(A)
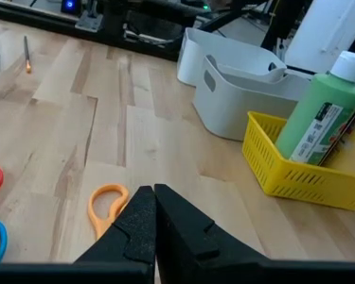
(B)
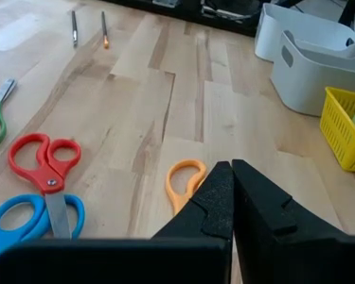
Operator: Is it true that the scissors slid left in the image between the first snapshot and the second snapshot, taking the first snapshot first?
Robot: no
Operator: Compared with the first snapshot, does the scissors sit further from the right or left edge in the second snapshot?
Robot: left
